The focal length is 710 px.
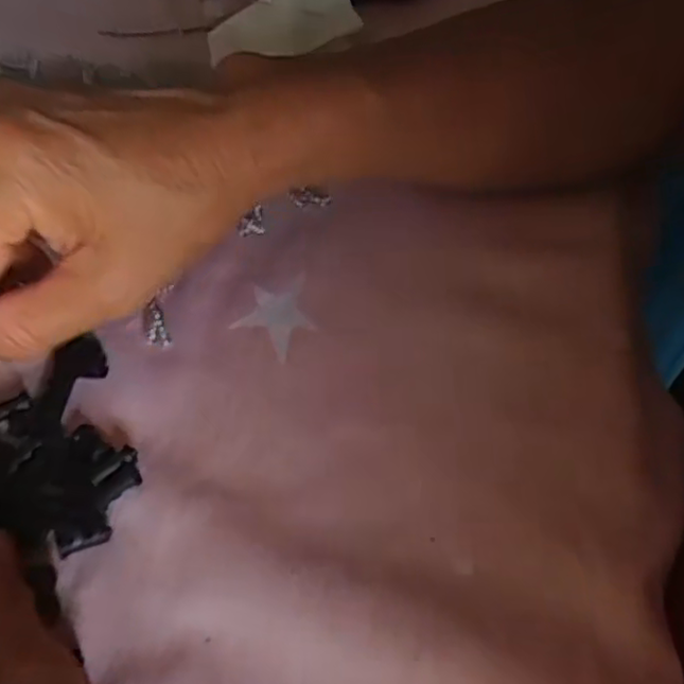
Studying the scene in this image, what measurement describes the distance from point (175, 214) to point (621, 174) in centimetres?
19.2

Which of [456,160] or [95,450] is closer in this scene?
[95,450]

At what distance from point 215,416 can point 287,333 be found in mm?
43

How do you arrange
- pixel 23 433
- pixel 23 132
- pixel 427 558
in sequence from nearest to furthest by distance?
pixel 23 132
pixel 427 558
pixel 23 433

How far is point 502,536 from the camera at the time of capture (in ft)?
0.750

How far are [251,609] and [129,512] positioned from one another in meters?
0.052

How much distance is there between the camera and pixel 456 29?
0.279m

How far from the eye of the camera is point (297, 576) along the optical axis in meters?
0.221

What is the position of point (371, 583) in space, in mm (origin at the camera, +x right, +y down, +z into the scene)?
(9, 72, 218)

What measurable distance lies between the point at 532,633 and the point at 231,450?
0.360 feet

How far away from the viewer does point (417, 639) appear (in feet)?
0.679

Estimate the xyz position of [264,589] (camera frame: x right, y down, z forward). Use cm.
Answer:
(-2.4, 7.4, 22.0)

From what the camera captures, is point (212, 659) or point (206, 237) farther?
point (206, 237)

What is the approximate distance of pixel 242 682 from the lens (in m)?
0.208

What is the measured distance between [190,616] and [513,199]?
202 millimetres

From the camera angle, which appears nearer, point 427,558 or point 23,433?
point 427,558

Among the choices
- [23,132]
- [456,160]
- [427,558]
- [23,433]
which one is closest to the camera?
[23,132]

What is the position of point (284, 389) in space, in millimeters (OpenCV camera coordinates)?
(-21, 17, 261)

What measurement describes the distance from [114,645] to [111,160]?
14.5cm

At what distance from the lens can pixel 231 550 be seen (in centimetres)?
22.6

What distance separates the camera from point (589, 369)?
0.257 m

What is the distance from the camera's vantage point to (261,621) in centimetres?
21.6

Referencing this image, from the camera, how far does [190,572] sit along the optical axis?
0.224 meters
